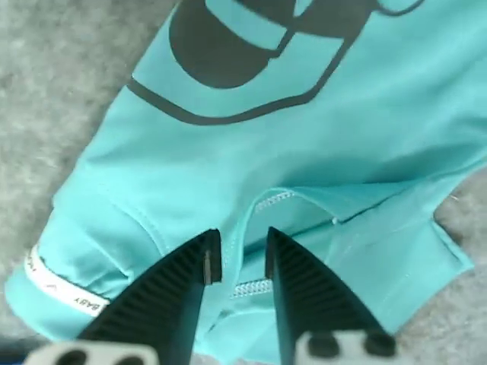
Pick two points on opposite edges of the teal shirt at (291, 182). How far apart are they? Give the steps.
Real size ~ 17.3 cm
Opposite edges: (65, 182), (460, 182)
Size in pixels = 460 - 65 = 395 px
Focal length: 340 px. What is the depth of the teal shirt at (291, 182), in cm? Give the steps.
Depth = focal length * real size / size in pixels = 340 * 17.3 / 395 = 14.9 cm
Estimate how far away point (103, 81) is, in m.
0.133
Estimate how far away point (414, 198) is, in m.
0.162
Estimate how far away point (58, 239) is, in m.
0.141
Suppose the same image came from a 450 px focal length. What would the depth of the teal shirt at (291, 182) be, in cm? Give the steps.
Depth = focal length * real size / size in pixels = 450 * 17.3 / 395 = 19.7 cm
